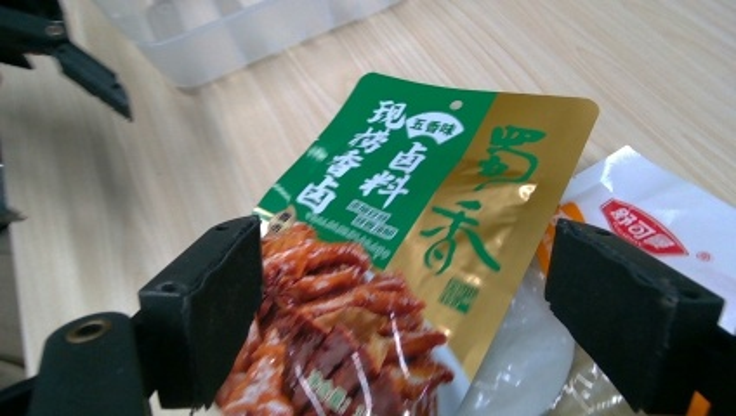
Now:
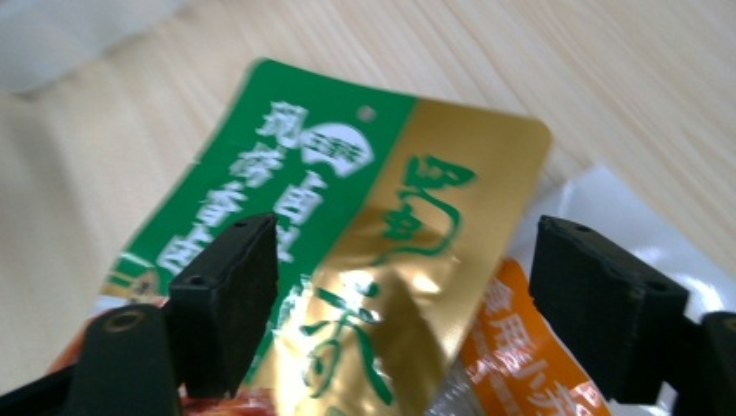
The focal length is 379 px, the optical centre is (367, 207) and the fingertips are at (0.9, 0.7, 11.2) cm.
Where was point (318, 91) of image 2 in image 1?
[417, 92]
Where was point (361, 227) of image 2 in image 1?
[462, 171]
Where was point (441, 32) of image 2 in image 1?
[501, 63]
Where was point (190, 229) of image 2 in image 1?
[322, 179]
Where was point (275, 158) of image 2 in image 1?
[385, 136]
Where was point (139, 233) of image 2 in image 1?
[276, 183]
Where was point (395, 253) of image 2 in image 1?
[491, 183]
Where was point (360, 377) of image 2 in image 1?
[472, 258]
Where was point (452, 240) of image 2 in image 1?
[532, 172]
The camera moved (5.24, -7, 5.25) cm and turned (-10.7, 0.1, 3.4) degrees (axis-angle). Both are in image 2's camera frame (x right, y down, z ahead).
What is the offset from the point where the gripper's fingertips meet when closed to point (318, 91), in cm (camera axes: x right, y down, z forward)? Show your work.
Match in image 1: (417, 92)
Lens distortion: small
Corrected for the turn = (417, 92) rotated by (10.7, -0.1, -3.4) degrees = (411, 6)
Disparity in x = 411 − 318 = 93 px
Pixels from centre = 411 − 367 = 44 px
Depth = (focal length × move right − pixels from centre × move ahead) / disparity = (379 × 5.24 − 44 × 5.25) / 93 = (1985.96 − 231) / 93 = 1754.96 / 93 = 18.9 cm
Right of the camera = (x − centre x) × depth / focal length = (318 − 367) × 18.9 / 379 = -2.4 cm
Down from the camera = (y − centre y) × depth / focal length = (91 − 207) × 18.9 / 379 = -5.8 cm
Offset = (right, down, depth) − fingertips = (-2.4, -5.8, 18.9) − (0.9, 0.7, 11.2) = (-3.3, -6.5, 7.7) cm
If I closed now, would that point be between the fingertips? no
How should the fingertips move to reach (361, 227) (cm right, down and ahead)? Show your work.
Match in image 1: (462, 171)
Lens distortion: small
Corrected for the turn = (462, 171) rotated by (10.7, -0.1, -3.4) degrees = (460, 92)
Disparity in y = 92 − 227 = -135 px
Pixels from centre = 92 − 207 = -115 px
Depth = (focal length × move down − pixels from centre × move ahead) / disparity = (379 × (-7) − (-115) × 5.25) / (-135) = (-2653 − (-603.75)) / (-135) = -2049.25 / (-135) = 15.2 cm
Right of the camera = (x − centre x) × depth / focal length = (361 − 367) × 15.2 / 379 = -0.2 cm
Down from the camera = (y − centre y) × depth / focal length = (227 − 207) × 15.2 / 379 = 0.8 cm
Offset = (right, down, depth) − fingertips = (-0.2, 0.8, 15.2) − (0.9, 0.7, 11.2) = (-1.1, 0.1, 4.0) cm
If I closed now, would that point be between the fingertips? no
